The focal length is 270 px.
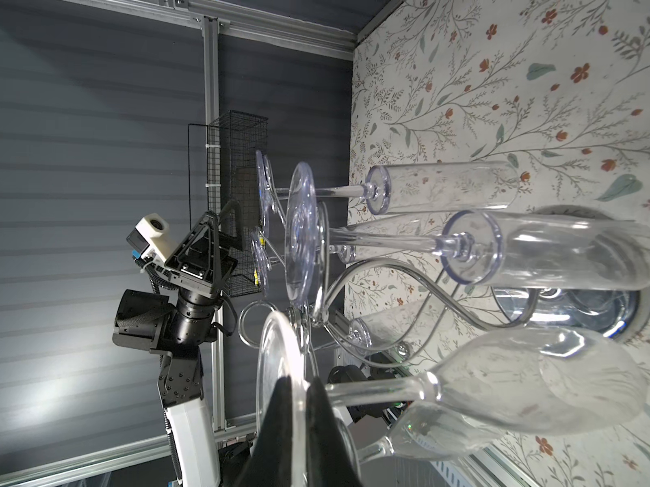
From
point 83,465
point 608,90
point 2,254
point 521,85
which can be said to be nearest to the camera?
point 608,90

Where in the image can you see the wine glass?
(537, 380)

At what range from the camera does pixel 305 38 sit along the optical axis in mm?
709

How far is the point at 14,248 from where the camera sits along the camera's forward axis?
20.86 inches

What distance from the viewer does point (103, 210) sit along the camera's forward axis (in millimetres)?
589

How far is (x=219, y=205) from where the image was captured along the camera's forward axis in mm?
680

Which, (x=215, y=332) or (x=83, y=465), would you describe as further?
(x=83, y=465)

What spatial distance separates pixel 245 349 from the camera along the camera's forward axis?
78.5cm

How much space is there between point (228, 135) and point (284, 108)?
174mm

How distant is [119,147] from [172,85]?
0.603 feet

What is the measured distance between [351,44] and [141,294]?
2.546 feet

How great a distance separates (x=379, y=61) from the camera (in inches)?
25.12

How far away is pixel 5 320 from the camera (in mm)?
541

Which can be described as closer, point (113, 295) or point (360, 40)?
point (113, 295)

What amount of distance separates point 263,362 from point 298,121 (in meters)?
0.719

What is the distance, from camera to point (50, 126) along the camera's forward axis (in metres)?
0.526

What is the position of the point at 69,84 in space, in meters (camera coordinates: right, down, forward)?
(-0.549, -0.321, 0.531)

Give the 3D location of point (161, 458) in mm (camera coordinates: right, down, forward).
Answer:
(-493, 605, 790)
